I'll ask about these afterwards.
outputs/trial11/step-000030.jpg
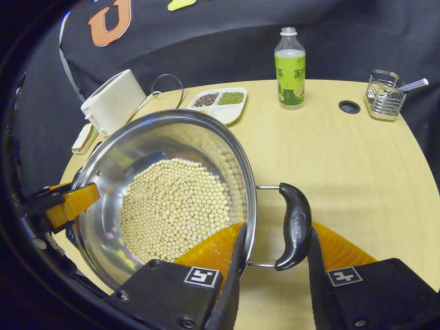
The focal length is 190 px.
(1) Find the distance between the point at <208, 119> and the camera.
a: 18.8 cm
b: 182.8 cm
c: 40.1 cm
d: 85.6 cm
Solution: a
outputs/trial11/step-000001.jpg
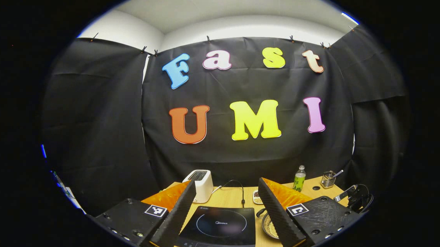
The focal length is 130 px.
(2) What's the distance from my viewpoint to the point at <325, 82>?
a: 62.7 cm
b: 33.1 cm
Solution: a
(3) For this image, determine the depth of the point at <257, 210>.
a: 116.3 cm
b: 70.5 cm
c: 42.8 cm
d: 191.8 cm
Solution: c
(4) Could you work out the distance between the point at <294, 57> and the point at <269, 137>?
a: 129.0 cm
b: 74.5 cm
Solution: b
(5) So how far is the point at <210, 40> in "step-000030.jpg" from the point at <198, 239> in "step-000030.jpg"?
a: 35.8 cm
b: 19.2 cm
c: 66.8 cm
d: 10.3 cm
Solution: c
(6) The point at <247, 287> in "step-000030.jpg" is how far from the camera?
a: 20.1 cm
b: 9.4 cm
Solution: a
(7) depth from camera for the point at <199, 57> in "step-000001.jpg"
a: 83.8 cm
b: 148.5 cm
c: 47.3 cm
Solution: a
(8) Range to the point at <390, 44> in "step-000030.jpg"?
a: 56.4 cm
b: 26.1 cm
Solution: b
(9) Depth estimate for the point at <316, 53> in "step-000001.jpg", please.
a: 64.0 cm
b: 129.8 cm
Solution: a
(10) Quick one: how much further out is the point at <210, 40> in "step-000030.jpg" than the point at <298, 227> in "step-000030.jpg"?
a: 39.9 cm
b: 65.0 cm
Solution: a
